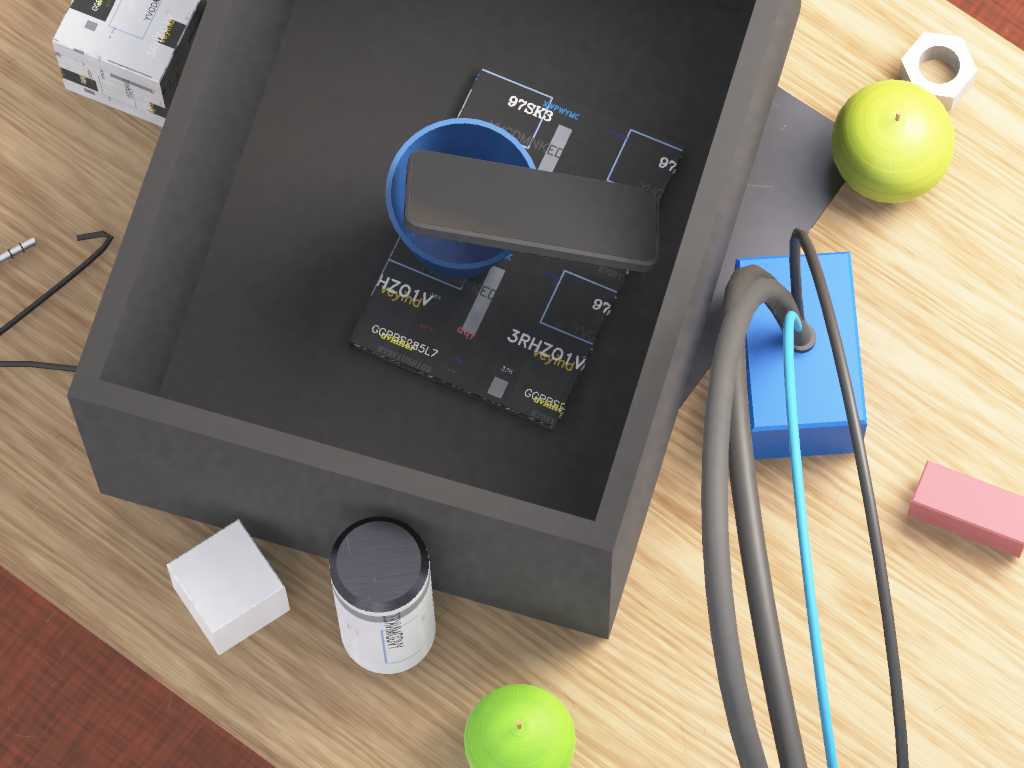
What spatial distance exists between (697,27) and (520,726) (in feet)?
1.488

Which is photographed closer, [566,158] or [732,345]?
[732,345]

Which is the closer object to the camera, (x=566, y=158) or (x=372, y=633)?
(x=372, y=633)

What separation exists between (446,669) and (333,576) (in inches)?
5.67

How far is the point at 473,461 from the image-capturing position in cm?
233.4

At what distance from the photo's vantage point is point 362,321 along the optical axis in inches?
92.56

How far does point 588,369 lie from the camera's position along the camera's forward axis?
92.57 inches

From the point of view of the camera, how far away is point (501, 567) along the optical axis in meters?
2.230

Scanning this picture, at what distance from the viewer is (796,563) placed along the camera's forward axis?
7.597 ft

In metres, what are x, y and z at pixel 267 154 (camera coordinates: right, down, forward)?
(-0.142, -0.134, 2.397)

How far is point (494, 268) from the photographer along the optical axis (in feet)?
7.746

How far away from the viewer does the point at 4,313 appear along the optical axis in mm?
2369

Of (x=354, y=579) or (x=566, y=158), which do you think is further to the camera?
(x=566, y=158)

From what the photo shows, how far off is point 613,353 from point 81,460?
1.014 ft

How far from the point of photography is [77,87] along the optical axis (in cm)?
240.3

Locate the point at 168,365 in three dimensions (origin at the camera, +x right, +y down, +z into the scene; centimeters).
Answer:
(-19.6, -1.1, 235.4)

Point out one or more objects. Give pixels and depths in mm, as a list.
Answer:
- block [228,586]: 2265 mm
- can [383,594]: 2172 mm

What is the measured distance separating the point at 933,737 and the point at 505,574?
0.846 ft
